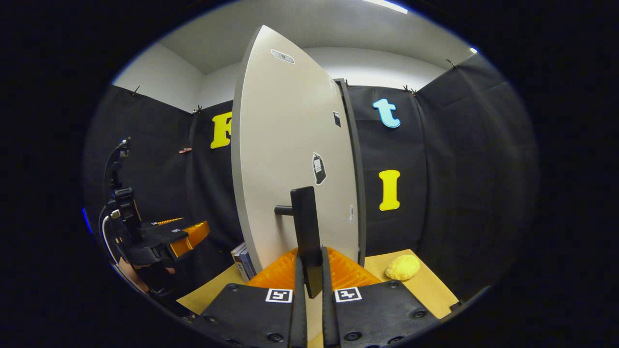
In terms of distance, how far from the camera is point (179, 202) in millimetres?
823

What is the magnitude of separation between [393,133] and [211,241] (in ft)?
4.873

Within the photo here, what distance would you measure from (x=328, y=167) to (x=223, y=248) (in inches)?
42.78

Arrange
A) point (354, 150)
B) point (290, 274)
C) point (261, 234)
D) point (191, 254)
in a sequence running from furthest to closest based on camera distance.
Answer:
point (191, 254), point (354, 150), point (261, 234), point (290, 274)

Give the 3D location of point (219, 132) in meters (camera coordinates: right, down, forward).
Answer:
(-0.624, -0.356, 0.891)

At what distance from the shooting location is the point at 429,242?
2.273 ft

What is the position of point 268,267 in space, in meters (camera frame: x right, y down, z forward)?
(-0.031, 0.074, 0.094)

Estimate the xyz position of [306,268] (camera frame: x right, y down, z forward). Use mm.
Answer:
(-3, 81, 103)

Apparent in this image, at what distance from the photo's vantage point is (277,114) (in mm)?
143

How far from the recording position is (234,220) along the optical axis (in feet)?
2.924

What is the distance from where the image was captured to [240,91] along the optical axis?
10.3 centimetres

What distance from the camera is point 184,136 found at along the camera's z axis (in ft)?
2.811

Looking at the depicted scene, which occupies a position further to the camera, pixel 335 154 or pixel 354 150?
pixel 354 150

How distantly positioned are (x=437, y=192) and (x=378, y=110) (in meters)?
0.677

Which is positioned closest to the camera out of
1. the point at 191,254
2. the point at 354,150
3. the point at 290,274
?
the point at 290,274

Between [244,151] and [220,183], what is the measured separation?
37.75 inches

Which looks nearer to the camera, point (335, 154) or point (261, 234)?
point (261, 234)

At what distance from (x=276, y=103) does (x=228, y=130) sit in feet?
3.092

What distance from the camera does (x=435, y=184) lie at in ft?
2.336

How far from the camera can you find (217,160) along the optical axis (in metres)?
0.899

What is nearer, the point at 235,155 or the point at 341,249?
the point at 235,155

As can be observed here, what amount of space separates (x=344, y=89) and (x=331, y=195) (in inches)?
13.48

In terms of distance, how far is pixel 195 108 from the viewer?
2.927 ft
